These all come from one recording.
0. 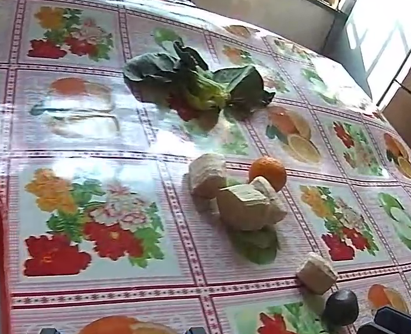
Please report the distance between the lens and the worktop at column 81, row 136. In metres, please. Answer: Around 0.283 m
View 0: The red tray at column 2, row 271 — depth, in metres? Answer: Around 0.154 m
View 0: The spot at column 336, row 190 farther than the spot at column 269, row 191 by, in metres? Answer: Around 0.107 m
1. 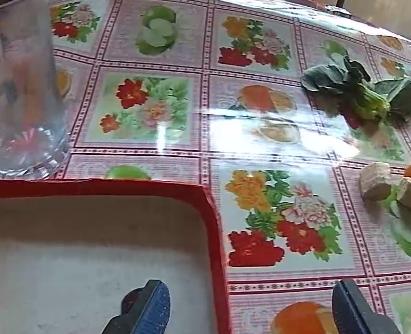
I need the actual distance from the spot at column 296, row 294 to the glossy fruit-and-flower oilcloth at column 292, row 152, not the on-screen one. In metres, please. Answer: Around 0.141 m
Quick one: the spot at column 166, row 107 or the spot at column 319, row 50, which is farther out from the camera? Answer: The spot at column 319, row 50
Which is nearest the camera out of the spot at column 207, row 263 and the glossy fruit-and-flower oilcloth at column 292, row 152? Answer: The spot at column 207, row 263
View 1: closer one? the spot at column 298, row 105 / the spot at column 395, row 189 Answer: The spot at column 395, row 189
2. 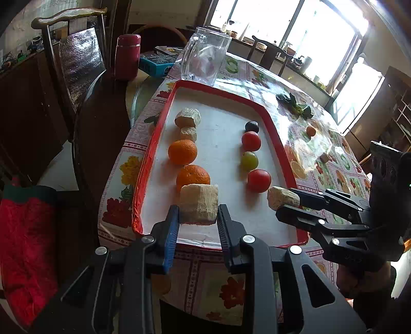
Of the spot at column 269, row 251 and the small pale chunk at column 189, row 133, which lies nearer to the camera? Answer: The spot at column 269, row 251
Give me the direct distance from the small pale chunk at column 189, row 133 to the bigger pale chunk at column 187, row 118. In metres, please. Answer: Around 0.025 m
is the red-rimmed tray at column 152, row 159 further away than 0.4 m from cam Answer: No
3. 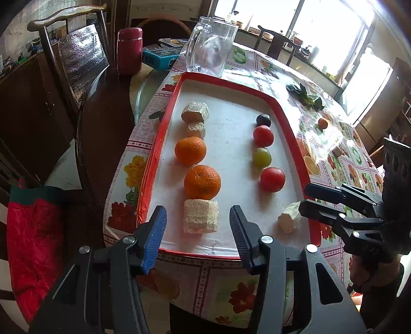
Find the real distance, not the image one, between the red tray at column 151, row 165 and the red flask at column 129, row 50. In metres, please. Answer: Around 0.345 m
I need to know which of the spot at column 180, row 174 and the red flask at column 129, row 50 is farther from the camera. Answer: The red flask at column 129, row 50
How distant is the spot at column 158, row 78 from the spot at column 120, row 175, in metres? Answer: Around 0.250 m
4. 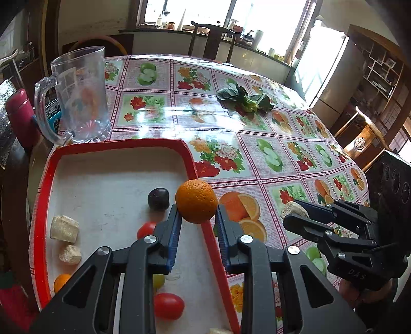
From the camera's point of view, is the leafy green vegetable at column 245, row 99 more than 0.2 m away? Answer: Yes
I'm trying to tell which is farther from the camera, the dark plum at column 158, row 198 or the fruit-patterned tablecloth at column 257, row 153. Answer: The fruit-patterned tablecloth
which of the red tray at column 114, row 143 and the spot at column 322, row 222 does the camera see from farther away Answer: The red tray at column 114, row 143
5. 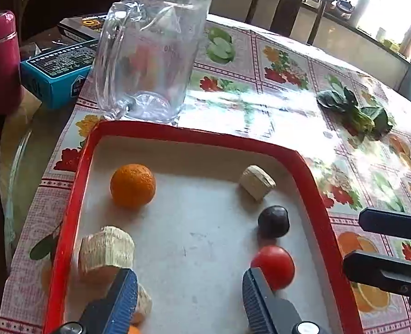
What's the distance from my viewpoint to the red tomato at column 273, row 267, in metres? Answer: Around 0.183 m
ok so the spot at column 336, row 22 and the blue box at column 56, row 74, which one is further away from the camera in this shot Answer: The spot at column 336, row 22
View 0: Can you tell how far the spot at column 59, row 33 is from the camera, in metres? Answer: Around 0.360 m
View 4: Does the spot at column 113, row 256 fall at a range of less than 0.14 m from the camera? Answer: Yes
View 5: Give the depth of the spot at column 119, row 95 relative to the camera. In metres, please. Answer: Around 0.252 m
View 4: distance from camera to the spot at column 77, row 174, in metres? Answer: Around 0.177 m
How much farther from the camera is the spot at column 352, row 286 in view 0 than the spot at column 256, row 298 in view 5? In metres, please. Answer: 0.193 m
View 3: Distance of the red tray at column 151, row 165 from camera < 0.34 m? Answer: Yes
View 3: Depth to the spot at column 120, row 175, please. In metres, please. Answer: Around 0.168 m
